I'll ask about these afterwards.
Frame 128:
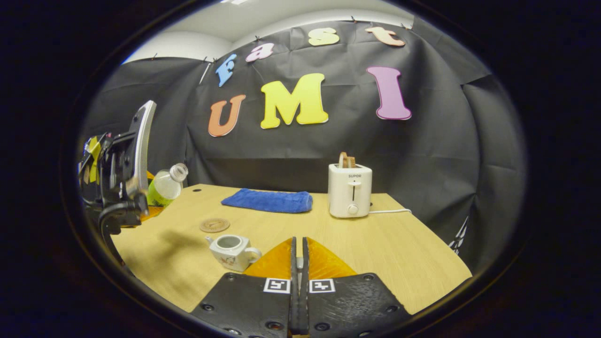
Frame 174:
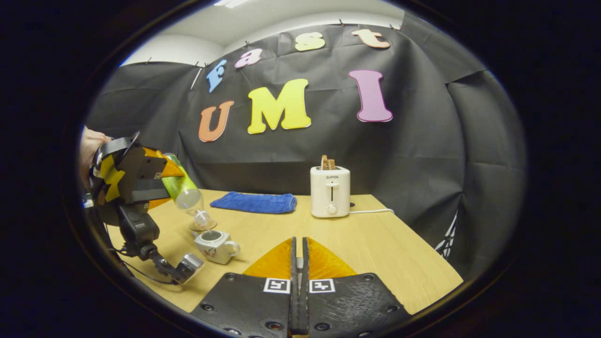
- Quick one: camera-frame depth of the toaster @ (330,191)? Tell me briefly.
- Close to 16.8 in.
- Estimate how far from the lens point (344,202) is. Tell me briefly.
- Estimated at 16.9 in.
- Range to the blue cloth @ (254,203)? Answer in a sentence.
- The camera is 22.1 in from the blue cloth @ (254,203).
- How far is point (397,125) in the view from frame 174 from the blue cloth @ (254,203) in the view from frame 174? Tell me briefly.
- 27.5 in
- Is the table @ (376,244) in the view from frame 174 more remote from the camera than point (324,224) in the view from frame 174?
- no
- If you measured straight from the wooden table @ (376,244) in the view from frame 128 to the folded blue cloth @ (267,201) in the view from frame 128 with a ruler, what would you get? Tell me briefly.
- Close to 16.3 in.
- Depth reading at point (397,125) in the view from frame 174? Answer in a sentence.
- I'd estimate 19.7 in.
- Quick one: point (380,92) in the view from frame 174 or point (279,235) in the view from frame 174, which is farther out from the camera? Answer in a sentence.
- Point (380,92) in the view from frame 174 lies farther out.
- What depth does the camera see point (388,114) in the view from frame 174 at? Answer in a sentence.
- It's roughly 19.5 in from the lens.
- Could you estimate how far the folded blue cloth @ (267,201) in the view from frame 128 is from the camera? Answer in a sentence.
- It's roughly 21.6 in from the lens.
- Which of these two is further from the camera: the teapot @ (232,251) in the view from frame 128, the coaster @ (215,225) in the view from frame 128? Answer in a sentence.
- The coaster is farther.
